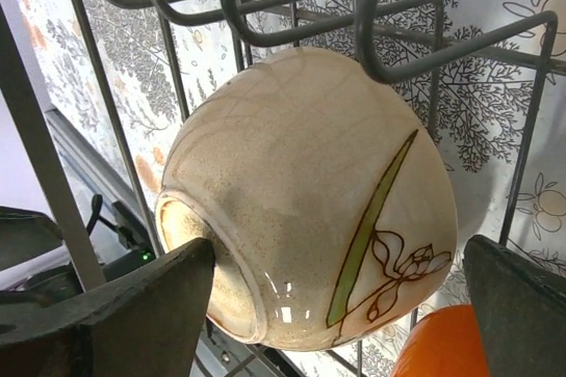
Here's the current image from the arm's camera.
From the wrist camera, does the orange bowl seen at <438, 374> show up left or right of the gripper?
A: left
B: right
B
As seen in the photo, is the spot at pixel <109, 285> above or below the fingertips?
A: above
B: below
B
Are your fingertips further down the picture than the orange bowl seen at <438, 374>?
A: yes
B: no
B
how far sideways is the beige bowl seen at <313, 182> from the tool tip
Left by 7 millimeters.
